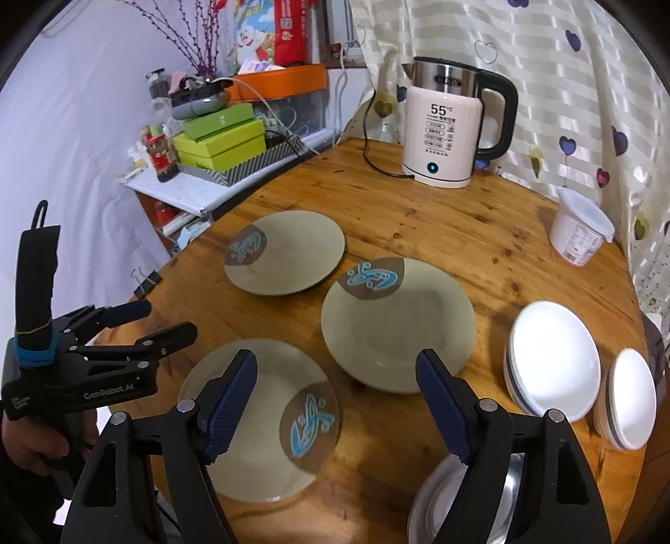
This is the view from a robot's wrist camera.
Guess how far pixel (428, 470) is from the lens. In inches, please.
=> 6.2 in
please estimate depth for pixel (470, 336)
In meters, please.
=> 0.213 m
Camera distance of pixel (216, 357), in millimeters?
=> 222 mm
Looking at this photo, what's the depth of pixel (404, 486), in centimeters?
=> 15.0 cm
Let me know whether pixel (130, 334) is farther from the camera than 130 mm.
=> yep
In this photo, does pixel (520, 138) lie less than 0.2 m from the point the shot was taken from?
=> nope
